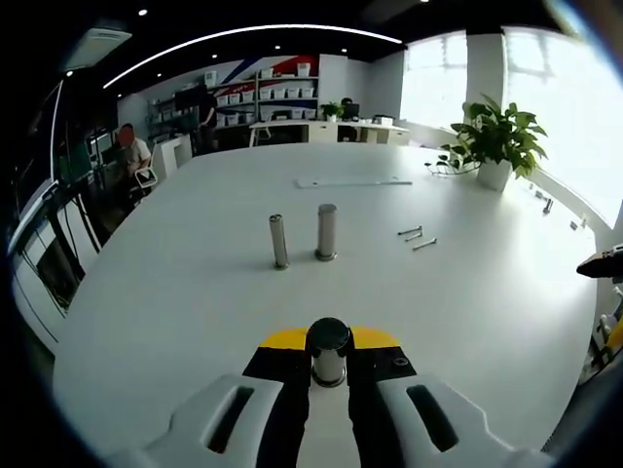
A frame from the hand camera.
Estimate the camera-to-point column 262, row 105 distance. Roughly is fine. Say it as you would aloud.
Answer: four thousand two hundred twenty-six millimetres
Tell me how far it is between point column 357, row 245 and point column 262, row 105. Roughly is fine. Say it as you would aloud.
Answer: five thousand four hundred six millimetres
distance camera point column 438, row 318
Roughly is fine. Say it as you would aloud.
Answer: one hundred seventy-four millimetres
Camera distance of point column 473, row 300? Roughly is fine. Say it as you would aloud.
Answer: one hundred eighty-seven millimetres
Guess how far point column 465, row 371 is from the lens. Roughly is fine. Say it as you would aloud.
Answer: one hundred twenty-one millimetres
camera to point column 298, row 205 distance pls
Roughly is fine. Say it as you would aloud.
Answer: three hundred sixty millimetres
